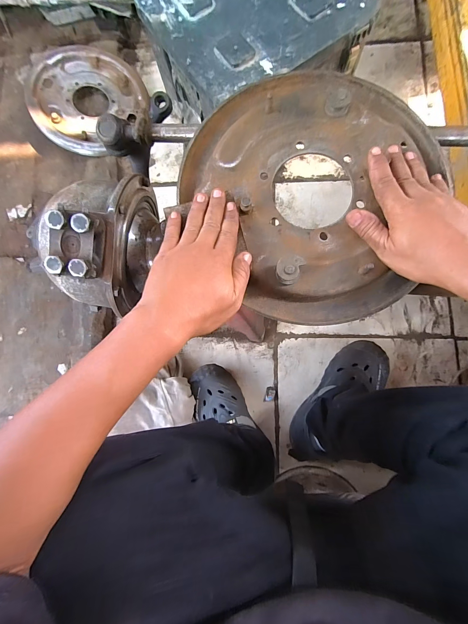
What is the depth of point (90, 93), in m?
0.713
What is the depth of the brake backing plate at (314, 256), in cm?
30.9
